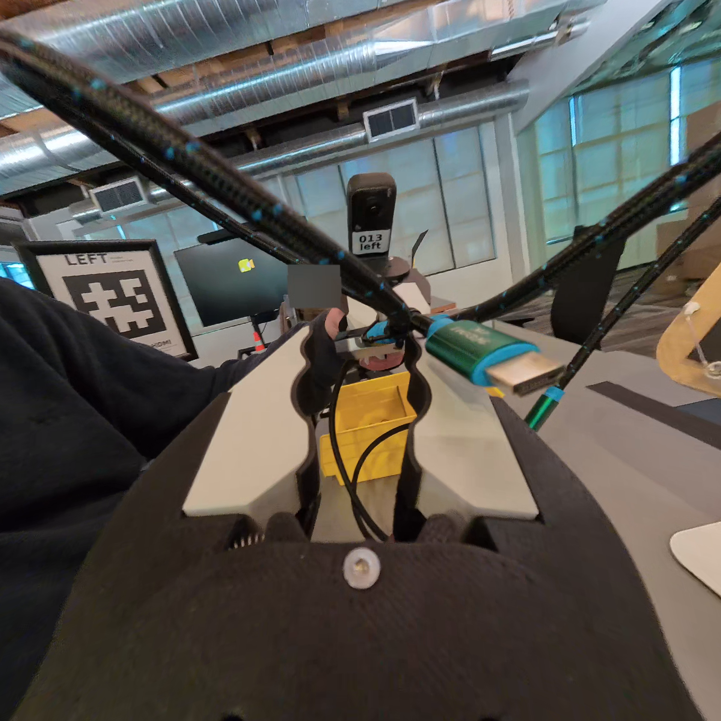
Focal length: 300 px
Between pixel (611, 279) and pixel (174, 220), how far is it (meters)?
roughly 5.619 m
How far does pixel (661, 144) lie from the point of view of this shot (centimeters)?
Looks like 439.8 cm.
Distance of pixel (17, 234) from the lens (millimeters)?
3974 mm.
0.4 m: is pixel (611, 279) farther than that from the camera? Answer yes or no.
Yes.
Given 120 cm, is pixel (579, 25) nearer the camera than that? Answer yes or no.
No.
